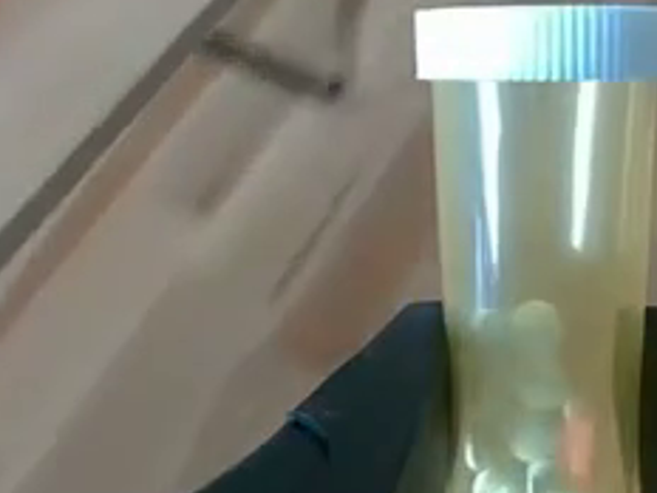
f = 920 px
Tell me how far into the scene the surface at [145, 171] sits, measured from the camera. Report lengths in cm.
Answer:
43.9cm.
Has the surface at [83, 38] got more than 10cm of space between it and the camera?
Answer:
Yes.
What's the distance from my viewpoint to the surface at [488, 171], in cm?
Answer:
10.1cm.
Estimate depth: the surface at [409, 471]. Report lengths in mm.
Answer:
69mm.
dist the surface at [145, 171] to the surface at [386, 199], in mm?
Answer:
111mm.
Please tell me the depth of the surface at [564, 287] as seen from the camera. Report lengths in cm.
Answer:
10.2cm.
